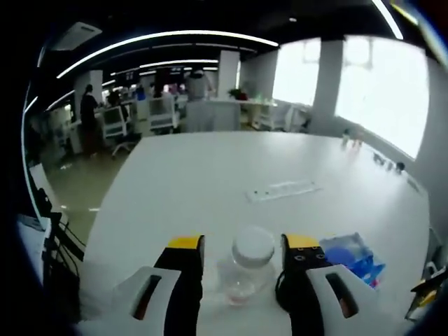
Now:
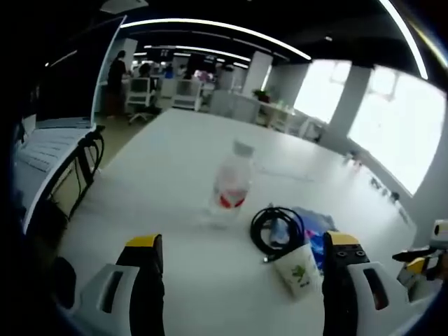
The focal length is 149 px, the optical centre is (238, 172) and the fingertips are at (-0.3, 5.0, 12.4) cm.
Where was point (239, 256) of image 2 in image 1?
[269, 327]
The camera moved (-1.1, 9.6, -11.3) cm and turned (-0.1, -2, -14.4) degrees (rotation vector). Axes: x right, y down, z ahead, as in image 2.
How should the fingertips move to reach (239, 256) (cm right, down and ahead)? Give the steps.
Same point in image 1: (269, 327)
Lens distortion: too large to triangulate
Depth by eye ≈ 24.4 cm
Right of the camera ≈ 0.2 cm
Down from the camera ≈ 15.6 cm
Offset = (right, down, depth) - fingertips = (0.2, 15.6, 24.4) - (-0.3, 5.0, 12.4) = (0.5, 10.6, 12.0) cm
Between the fingers? no
